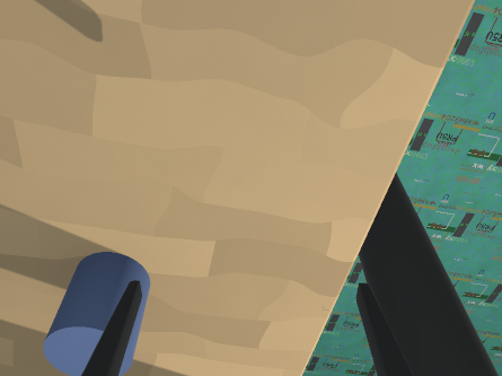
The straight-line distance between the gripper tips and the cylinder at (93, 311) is 2.8 in.
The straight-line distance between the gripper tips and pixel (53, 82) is 3.8 in.
